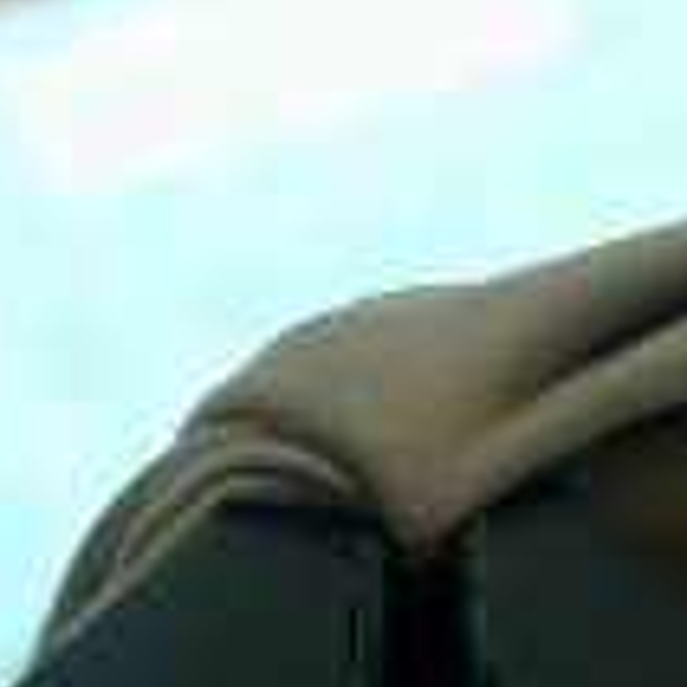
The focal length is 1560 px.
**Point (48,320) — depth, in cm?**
74.9 cm

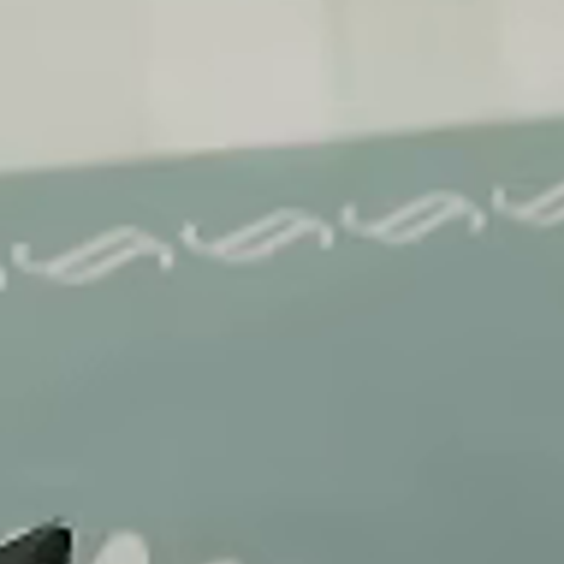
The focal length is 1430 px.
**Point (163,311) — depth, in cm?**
30.2 cm

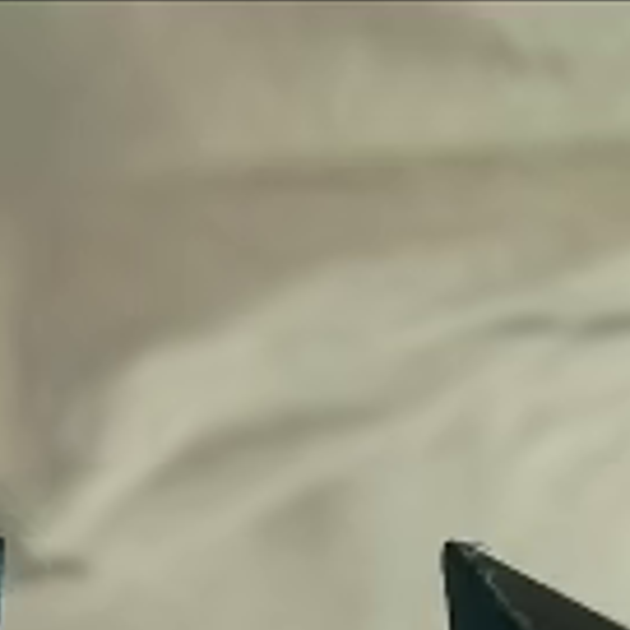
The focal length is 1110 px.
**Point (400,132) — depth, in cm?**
21.6 cm

